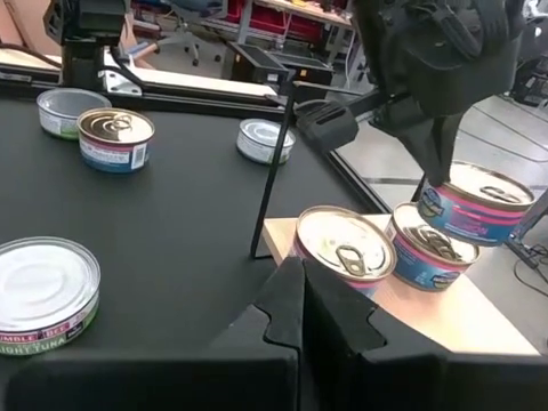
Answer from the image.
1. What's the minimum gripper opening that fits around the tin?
about 69 mm
